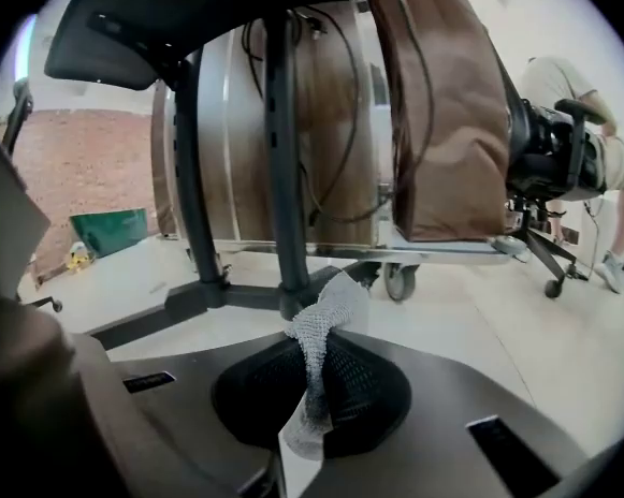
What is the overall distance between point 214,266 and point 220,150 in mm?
306

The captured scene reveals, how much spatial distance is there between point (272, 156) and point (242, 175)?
0.208 metres

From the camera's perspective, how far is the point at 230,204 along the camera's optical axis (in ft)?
1.340

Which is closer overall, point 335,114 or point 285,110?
point 285,110

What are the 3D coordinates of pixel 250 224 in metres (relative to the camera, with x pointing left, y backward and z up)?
(0.160, -0.407, 0.062)

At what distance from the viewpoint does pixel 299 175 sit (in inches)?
8.65

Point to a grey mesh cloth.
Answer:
(324, 309)

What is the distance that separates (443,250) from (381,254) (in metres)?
0.132

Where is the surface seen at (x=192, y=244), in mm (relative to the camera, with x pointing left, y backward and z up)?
(242, -288, 8)

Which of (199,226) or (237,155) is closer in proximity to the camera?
(199,226)

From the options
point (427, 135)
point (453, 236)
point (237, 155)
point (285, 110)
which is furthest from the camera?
point (237, 155)

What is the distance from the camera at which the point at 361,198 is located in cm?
28.7

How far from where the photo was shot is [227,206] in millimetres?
416

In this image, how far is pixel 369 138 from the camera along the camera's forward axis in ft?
0.779

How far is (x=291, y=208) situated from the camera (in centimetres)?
23.2

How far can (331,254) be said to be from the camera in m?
0.340

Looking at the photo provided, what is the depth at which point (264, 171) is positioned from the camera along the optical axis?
0.340 m

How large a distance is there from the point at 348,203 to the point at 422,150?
0.176m
